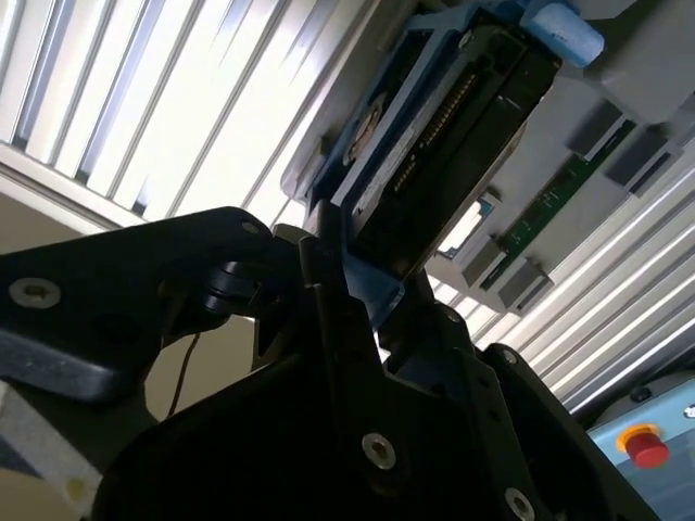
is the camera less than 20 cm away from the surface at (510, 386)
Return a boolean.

true

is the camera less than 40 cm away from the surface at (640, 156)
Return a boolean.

true

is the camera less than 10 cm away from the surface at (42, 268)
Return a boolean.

true

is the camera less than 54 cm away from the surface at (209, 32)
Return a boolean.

true

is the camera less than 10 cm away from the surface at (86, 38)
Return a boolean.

false

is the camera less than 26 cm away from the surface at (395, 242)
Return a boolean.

true

